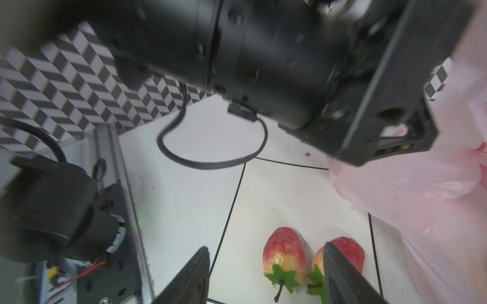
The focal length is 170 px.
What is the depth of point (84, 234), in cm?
21.3
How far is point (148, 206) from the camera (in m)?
0.304
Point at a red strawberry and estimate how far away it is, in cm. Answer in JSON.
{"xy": [284, 260], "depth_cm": 19.7}
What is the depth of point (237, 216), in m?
0.281
